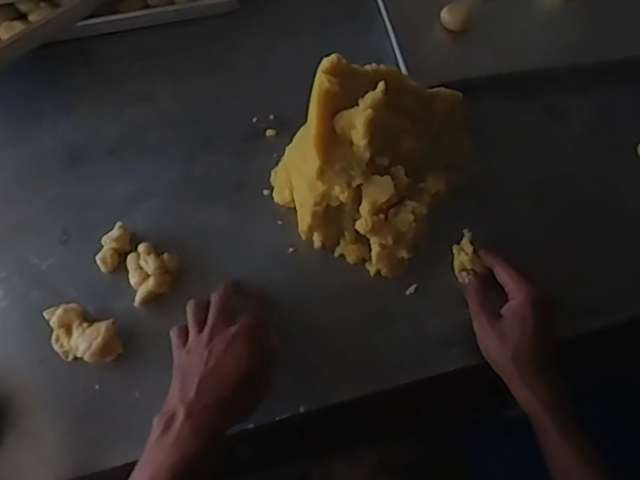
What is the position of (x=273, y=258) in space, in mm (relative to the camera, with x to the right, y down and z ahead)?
(-49, 19, 609)

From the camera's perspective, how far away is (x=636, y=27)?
1.025 meters

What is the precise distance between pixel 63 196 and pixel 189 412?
330mm

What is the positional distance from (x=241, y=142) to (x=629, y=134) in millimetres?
462

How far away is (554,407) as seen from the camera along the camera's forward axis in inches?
19.61

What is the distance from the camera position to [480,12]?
78.2 cm

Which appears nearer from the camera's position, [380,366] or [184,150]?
[380,366]

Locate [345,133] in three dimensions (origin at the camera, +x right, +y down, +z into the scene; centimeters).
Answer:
(2.4, -10.0, 54.2)

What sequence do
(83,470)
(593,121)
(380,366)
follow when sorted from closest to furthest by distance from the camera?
(83,470), (380,366), (593,121)

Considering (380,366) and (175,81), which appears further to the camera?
(175,81)

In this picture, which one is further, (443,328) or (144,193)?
(144,193)

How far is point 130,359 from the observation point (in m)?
0.555

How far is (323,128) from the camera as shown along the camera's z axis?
0.541 meters

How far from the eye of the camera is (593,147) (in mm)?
673

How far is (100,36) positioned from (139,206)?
25.0 centimetres

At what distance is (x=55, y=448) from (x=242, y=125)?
0.391 meters

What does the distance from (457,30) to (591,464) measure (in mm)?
522

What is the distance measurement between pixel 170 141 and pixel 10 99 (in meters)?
0.195

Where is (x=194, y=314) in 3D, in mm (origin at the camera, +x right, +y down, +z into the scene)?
(-115, 68, 530)

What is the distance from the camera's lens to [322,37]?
2.443ft

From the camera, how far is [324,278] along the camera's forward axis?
604 mm

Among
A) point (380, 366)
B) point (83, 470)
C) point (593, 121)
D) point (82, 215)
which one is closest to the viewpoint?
point (83, 470)

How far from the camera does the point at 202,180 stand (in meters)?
0.660
